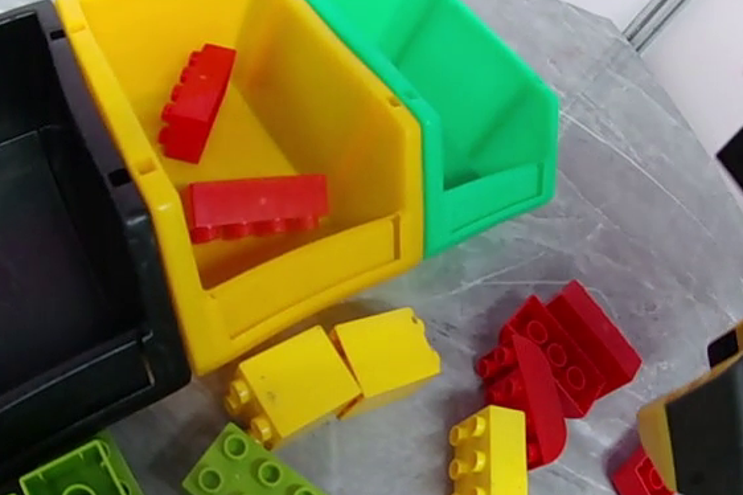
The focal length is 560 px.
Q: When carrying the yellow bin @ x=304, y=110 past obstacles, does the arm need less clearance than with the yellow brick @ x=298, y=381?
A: No
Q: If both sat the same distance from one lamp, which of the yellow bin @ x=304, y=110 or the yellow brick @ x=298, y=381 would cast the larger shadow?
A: The yellow bin
